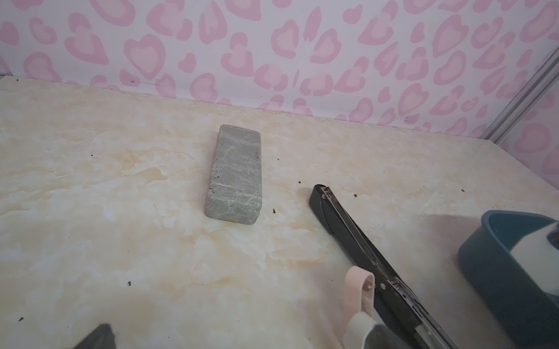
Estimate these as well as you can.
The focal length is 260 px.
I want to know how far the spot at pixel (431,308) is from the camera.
32.0 cm.

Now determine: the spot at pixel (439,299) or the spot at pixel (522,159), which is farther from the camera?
The spot at pixel (522,159).

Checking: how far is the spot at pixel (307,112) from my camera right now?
65.0 cm.

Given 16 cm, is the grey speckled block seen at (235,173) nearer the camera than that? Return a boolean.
False

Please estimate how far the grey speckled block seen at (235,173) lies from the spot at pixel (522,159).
81.5 cm.

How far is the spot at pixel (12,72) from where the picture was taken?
42.3 cm.

